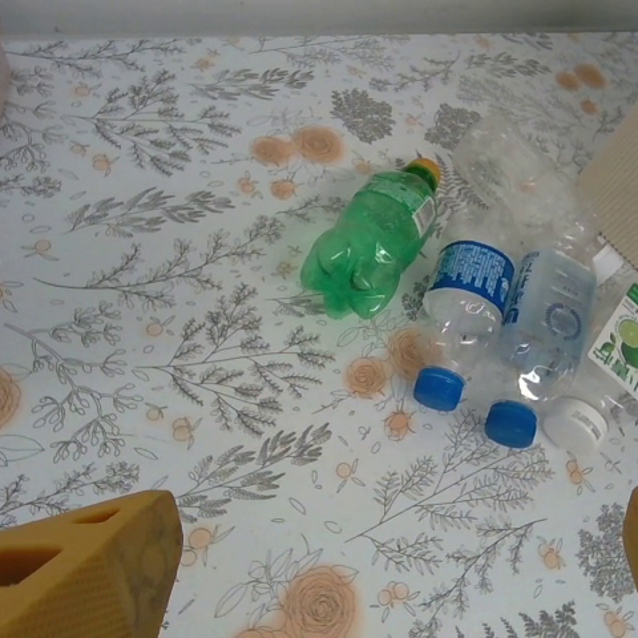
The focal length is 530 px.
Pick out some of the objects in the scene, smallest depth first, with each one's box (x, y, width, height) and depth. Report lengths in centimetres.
- green plastic bottle: [302, 158, 138, 161], 32.0 cm
- clear plastic bottle: [413, 207, 104, 204], 34.7 cm
- clear plastic bottle: [485, 175, 112, 273], 35.3 cm
- clear plastic bottle: [464, 356, 84, 92], 36.8 cm
- clear plastic bottle: [453, 114, 123, 125], 48.3 cm

